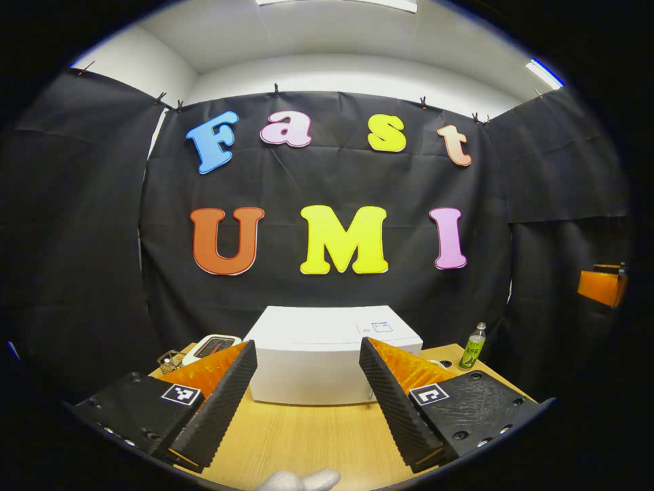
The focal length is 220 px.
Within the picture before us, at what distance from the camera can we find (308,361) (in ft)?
1.22

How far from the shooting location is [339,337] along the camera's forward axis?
1.427 ft

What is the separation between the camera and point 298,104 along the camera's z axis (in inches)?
31.97

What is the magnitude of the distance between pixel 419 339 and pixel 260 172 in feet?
2.68

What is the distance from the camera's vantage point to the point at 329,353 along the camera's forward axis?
1.224 feet

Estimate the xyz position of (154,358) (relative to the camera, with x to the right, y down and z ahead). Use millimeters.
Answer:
(-747, 566, 606)

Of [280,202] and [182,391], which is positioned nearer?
[182,391]

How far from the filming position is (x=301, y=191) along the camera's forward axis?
0.80 m

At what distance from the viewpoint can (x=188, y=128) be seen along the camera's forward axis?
73.9 centimetres

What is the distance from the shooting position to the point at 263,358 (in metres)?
0.37

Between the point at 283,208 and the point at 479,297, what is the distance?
95.1 cm

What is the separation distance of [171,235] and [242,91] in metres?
0.87

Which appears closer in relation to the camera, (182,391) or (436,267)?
(182,391)

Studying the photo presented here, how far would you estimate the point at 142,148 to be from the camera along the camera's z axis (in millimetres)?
615

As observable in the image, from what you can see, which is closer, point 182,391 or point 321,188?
point 182,391

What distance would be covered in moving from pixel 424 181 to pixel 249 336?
0.90 m

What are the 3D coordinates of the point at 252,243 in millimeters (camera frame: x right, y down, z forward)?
(-271, -8, 760)
